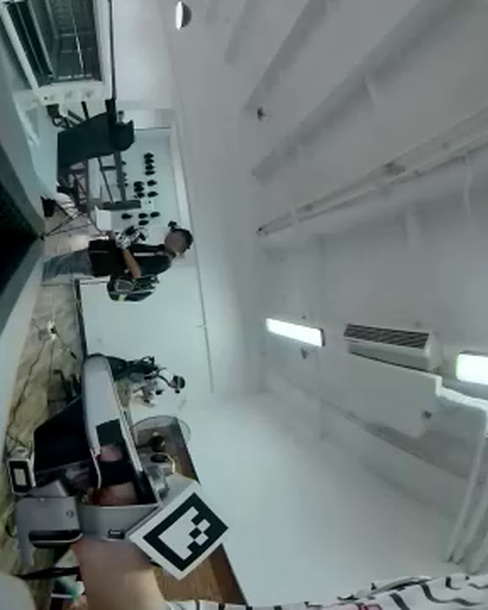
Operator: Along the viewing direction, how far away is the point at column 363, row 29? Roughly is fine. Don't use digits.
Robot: one hundred eighty-five centimetres
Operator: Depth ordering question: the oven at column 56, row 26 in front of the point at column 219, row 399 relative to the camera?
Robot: yes
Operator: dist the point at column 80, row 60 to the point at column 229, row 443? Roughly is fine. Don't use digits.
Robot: four hundred twenty-four centimetres
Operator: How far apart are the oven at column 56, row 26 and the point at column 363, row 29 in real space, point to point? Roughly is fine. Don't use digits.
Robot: three hundred twenty-seven centimetres
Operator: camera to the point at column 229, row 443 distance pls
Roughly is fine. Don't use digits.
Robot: three hundred sixty-nine centimetres
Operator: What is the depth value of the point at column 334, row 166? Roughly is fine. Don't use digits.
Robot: three hundred seven centimetres
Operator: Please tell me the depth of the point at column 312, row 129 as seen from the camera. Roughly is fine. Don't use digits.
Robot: three hundred sixteen centimetres
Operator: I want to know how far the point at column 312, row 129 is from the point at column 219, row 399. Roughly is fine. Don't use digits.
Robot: four hundred sixty-three centimetres
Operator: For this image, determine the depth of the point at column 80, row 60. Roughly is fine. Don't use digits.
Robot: forty-five centimetres
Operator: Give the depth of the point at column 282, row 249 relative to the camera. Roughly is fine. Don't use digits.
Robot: four hundred fifty-one centimetres
